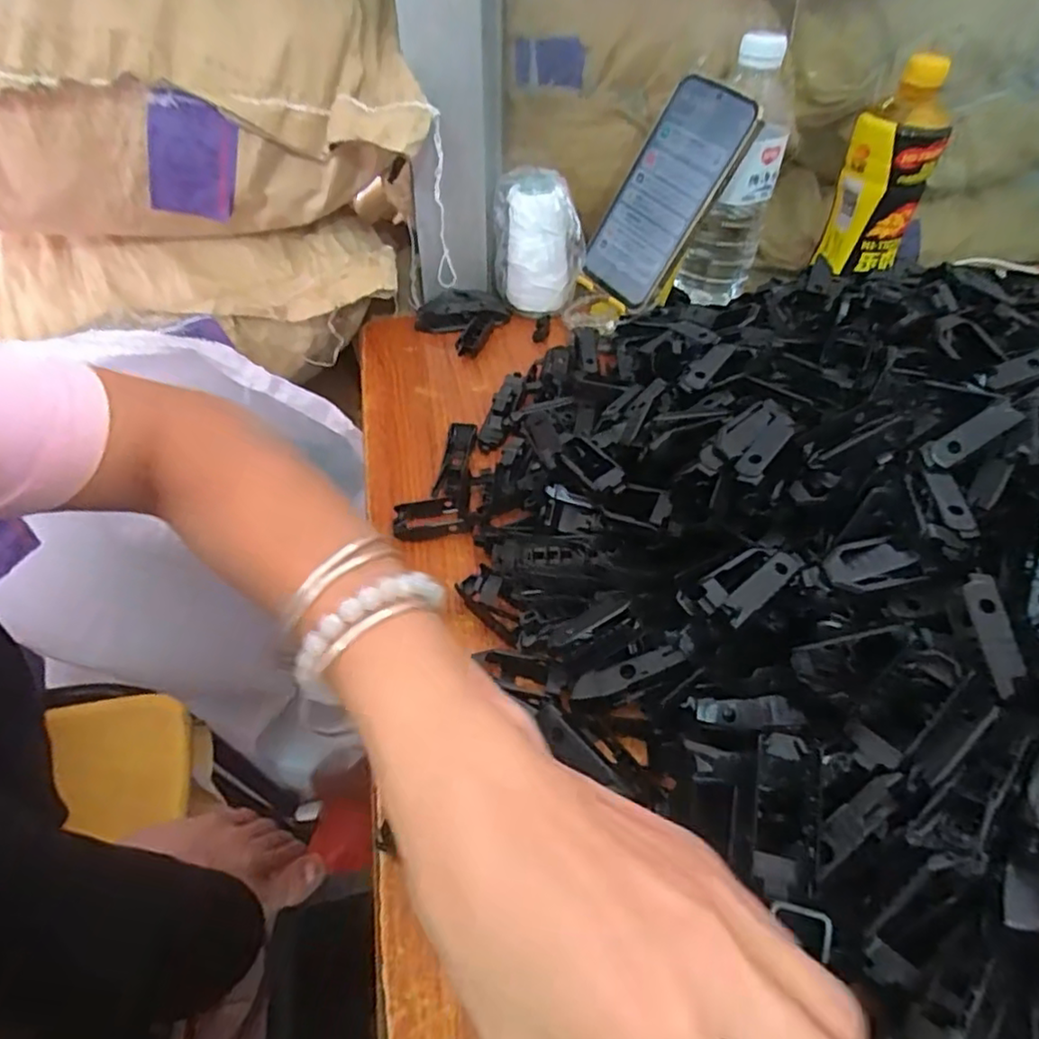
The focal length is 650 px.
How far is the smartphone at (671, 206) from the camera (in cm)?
50.9
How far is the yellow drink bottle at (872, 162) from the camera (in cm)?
54.8
